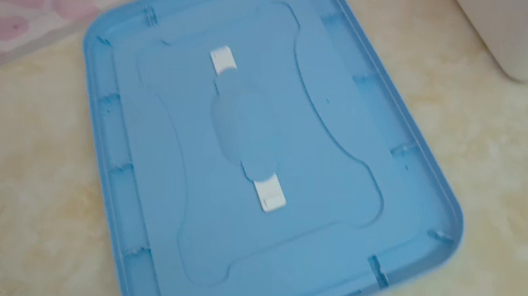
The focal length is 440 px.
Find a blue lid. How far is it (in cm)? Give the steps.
Location: (278, 196)
Edges: (105, 206), (398, 94)
Size in pixels = sqrt((398 - 105)**2 + (206 - 94)**2) = 314 px
Actual size ~ 25.2 cm
Distance = focal length * actual size / size in pixels = 440 * 25.2 / 314 = 35.3 cm
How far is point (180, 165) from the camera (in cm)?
36.0
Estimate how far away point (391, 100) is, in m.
0.362
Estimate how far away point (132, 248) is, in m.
0.334
